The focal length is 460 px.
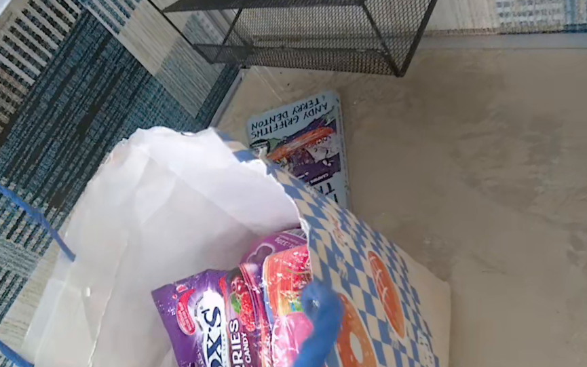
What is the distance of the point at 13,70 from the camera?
22.88 inches

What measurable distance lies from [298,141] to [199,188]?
0.298 m

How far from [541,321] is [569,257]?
0.191 ft

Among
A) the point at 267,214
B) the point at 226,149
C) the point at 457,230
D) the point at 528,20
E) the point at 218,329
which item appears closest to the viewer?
the point at 226,149

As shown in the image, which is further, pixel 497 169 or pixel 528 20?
pixel 528 20

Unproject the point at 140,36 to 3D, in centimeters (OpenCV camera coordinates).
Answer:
(-24.6, -21.9, 71.5)

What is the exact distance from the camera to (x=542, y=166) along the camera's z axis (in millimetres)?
465

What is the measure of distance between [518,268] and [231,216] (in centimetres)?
26.4

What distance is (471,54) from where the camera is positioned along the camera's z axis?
57.3cm

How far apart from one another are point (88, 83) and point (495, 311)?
592 millimetres

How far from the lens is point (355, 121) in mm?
610

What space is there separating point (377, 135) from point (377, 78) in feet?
0.292

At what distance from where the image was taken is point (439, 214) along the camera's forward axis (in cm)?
49.1

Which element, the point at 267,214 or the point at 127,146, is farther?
the point at 267,214

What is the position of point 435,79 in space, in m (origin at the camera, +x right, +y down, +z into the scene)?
(0.167, -0.117, 0.581)

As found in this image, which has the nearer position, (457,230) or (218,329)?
(218,329)

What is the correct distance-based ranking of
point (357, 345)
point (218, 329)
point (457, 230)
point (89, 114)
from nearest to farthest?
point (357, 345)
point (218, 329)
point (457, 230)
point (89, 114)

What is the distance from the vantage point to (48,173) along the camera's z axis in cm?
63.8

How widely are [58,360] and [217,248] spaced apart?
13.0 cm

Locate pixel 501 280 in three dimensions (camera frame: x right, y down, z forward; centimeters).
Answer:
(18.2, 8.2, 43.0)

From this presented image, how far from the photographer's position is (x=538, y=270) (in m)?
0.421

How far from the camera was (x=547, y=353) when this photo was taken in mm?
388

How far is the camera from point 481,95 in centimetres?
53.8
